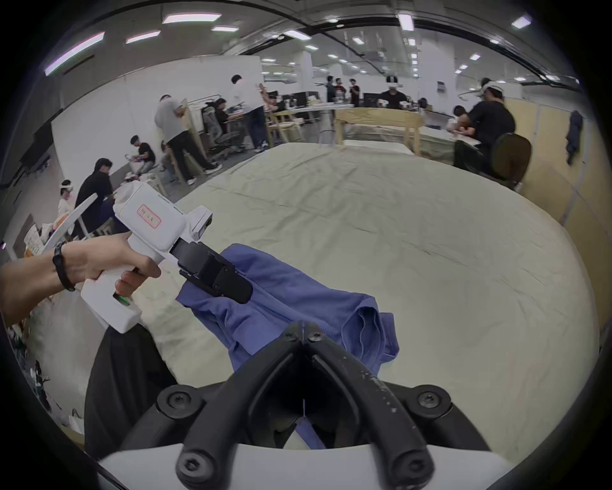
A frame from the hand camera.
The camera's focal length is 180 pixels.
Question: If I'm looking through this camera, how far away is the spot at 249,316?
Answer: about 19.7 cm

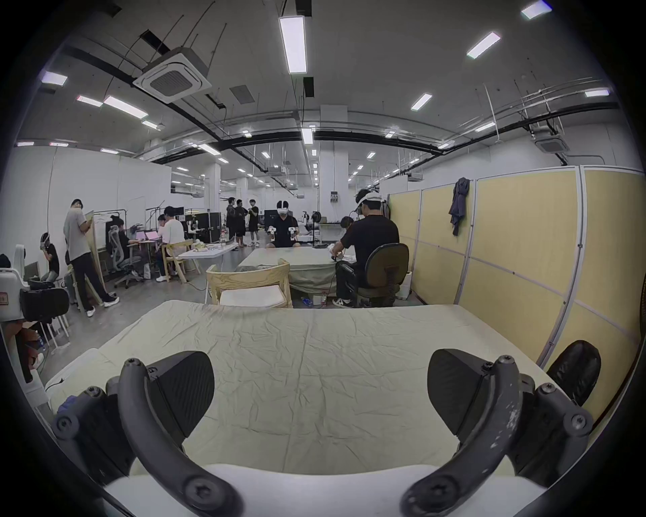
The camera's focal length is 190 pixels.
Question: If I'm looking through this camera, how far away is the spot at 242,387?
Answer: about 49.4 cm

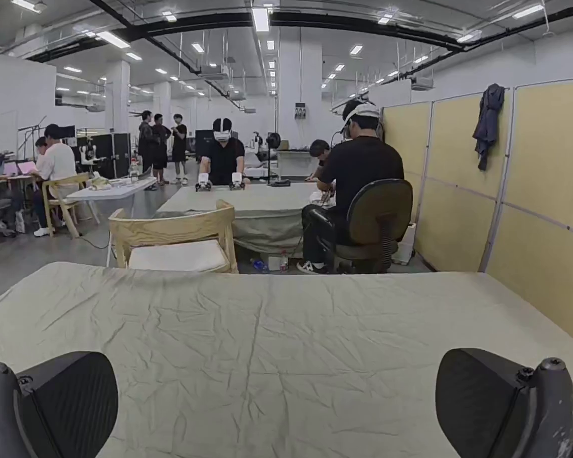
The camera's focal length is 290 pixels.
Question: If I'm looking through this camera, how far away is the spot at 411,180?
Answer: about 249.1 cm

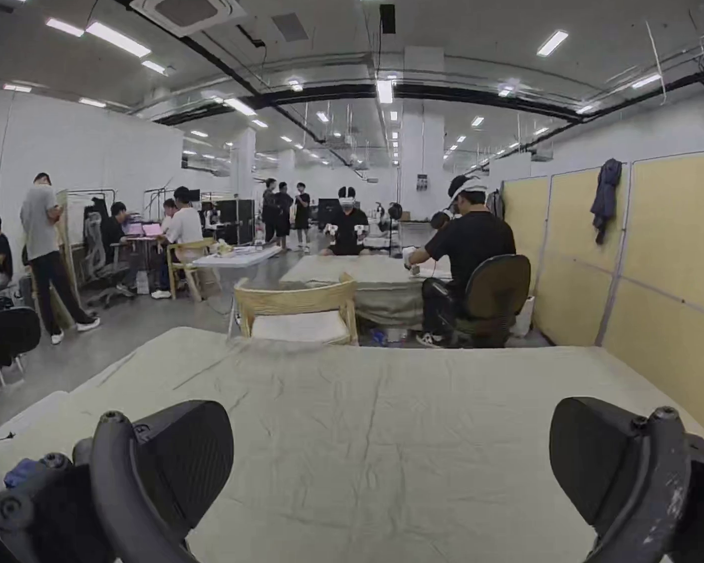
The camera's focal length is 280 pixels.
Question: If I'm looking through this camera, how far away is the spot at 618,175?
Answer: about 103.7 cm

